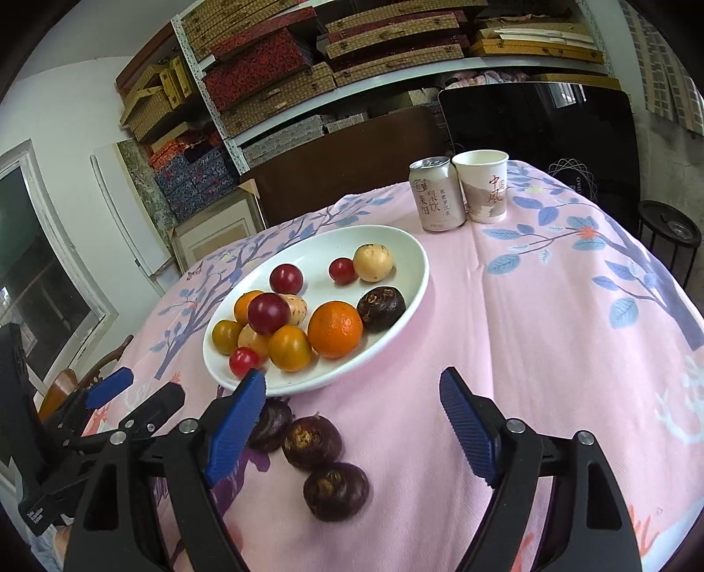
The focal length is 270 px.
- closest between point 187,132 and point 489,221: point 489,221
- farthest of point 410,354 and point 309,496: point 410,354
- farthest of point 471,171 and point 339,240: point 339,240
